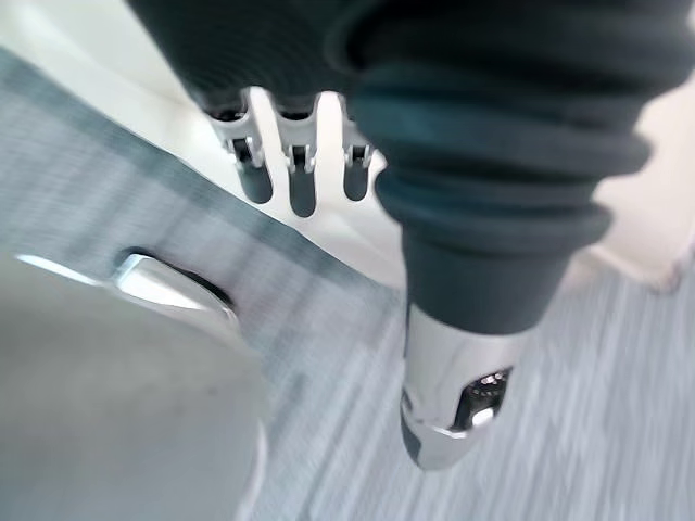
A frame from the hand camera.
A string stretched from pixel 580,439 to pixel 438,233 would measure 126.7 cm.
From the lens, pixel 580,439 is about 100.1 cm away.
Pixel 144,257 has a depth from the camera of 51.8 cm.
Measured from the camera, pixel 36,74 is 48.1 cm away.
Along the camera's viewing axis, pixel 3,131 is 46.0 cm out.
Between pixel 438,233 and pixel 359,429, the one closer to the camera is pixel 438,233.
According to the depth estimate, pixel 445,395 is 9.1 cm from the camera.
